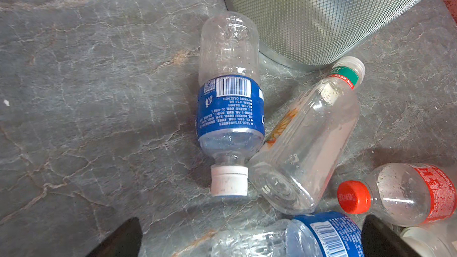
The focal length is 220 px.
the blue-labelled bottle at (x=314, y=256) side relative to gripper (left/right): right
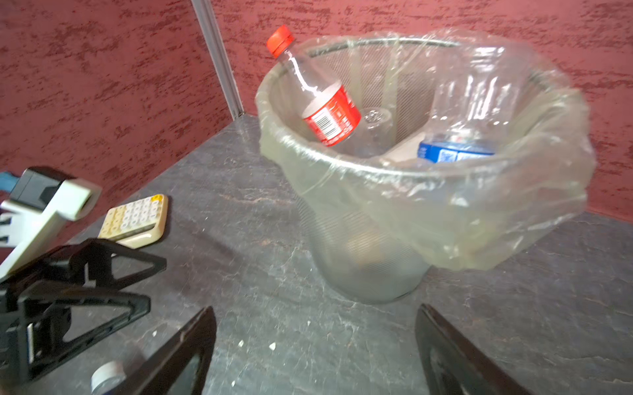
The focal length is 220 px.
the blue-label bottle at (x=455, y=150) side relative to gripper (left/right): right
